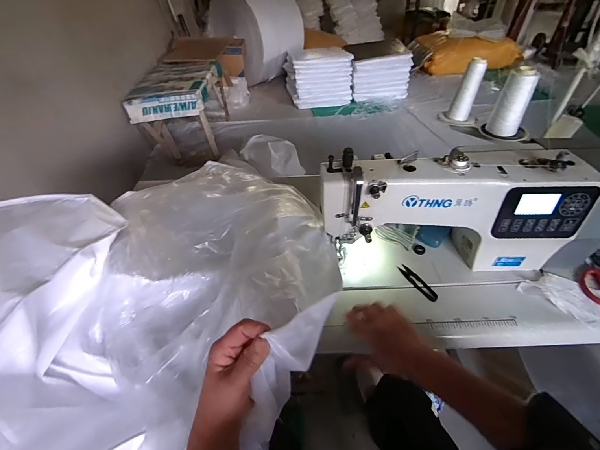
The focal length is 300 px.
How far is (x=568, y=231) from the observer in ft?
1.739

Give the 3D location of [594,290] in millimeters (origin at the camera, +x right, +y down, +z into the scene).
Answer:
(570, 128, 582)

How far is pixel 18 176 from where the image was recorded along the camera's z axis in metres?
1.592

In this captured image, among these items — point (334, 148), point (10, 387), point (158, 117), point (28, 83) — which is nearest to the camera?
point (10, 387)

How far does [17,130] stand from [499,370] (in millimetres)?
2511

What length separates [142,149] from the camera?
2.359 m

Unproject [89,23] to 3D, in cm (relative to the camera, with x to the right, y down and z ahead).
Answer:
(-143.5, -136.7, 203.3)

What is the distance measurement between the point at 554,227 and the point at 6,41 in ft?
8.100

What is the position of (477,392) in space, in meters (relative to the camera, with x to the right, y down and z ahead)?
(0.235, 0.221, 0.397)

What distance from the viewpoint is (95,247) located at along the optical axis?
56.1 centimetres

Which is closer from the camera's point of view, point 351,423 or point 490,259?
point 490,259

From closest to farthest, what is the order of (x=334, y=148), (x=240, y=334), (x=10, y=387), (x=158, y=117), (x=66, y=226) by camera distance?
(x=240, y=334) < (x=10, y=387) < (x=66, y=226) < (x=158, y=117) < (x=334, y=148)

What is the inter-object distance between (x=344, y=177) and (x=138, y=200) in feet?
1.725

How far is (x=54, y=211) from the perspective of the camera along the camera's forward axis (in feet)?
1.875

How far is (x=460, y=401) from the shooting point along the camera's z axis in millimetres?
403

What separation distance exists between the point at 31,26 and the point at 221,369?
2361 millimetres

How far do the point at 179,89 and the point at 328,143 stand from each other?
1.283 m

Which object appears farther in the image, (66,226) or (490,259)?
(490,259)

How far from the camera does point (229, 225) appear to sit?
648 mm

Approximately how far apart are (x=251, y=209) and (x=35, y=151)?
1773mm

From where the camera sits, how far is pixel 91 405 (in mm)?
488

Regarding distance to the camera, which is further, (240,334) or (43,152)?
(43,152)

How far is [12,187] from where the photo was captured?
155.5 cm
